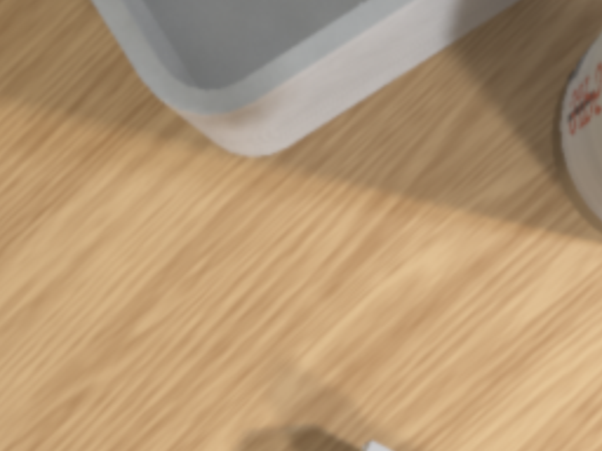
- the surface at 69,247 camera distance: 0.261 metres
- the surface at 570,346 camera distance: 0.243 metres
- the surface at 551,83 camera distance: 0.249 metres
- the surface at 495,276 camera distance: 0.247 metres
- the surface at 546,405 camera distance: 0.243 metres
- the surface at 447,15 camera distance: 0.221 metres
